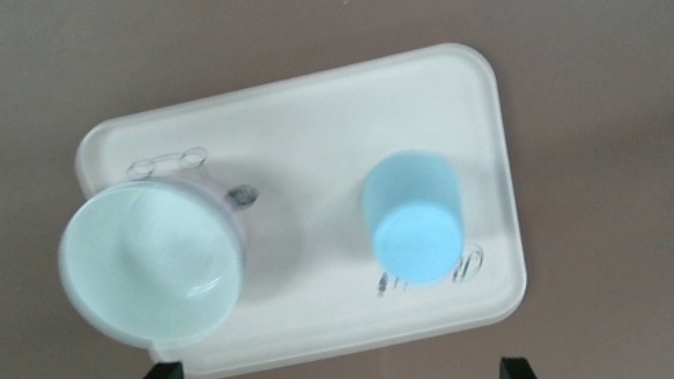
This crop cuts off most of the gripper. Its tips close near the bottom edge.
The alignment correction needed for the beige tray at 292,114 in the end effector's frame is 5.2cm left and 8.2cm up.
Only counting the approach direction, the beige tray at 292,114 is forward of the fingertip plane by 22.5cm.
